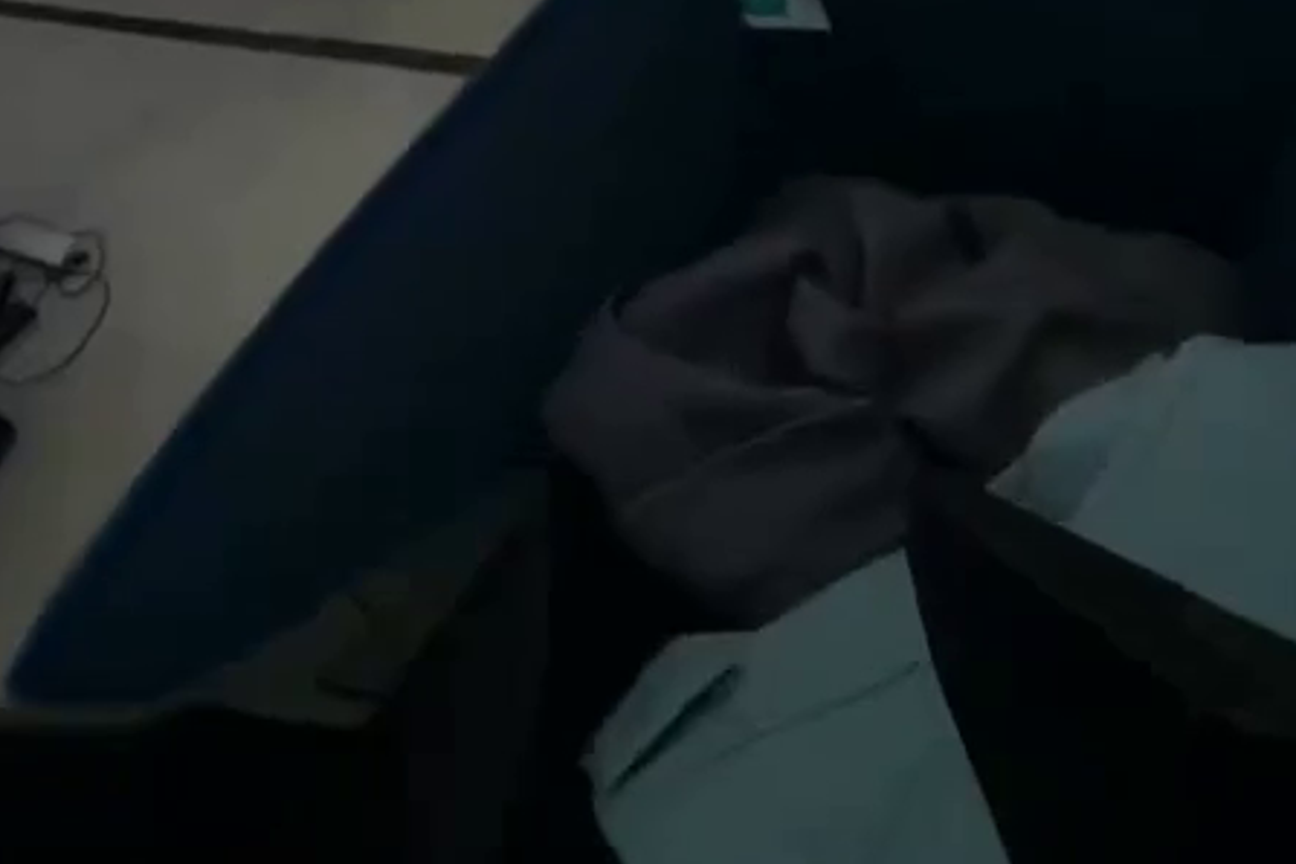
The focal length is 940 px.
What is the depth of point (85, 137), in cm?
238.2
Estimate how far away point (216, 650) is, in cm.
26.2
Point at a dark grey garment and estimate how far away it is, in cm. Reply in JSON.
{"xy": [894, 305], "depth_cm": 31.3}
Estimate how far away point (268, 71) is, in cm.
234.3
